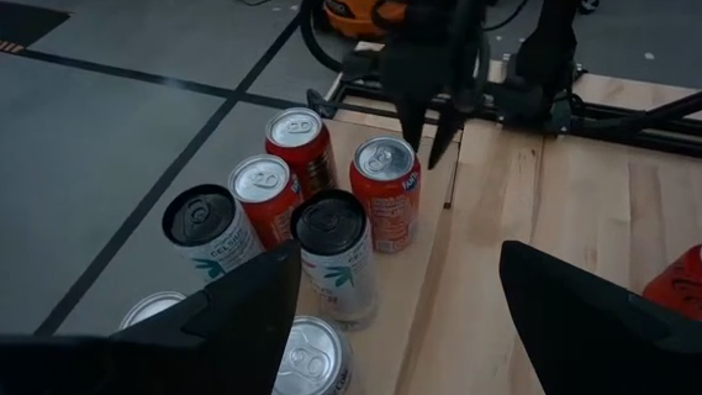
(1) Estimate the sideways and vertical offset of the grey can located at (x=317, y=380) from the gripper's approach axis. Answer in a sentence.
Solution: To center the grey can located at (x=317, y=380) on the tool axis, the gripper moves 41 millimeters left and 138 millimeters down.
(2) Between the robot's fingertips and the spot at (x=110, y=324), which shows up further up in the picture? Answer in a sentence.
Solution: In the picture, the robot's fingertips appear further up.
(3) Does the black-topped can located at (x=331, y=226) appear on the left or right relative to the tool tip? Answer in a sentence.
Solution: From the hand's current position, the black-topped can located at (x=331, y=226) is to the left.
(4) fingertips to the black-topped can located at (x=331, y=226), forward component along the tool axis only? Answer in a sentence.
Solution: The remaining forward travel before the fingers are even with the black-topped can located at (x=331, y=226) is 156 millimeters.
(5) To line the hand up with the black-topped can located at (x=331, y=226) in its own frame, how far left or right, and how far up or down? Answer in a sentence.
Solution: In the gripper frame, pointing the fingers straight at the black-topped can located at (x=331, y=226) calls for a shift of 36 millimeters left and 62 millimeters down.
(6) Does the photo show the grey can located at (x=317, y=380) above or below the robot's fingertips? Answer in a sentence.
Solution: In the photo, the grey can located at (x=317, y=380) is below the robot's fingertips.
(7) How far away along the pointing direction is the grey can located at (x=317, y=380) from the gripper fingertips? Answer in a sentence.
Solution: The approach-axis offset between the TCP and the grey can located at (x=317, y=380) is 94 millimeters.
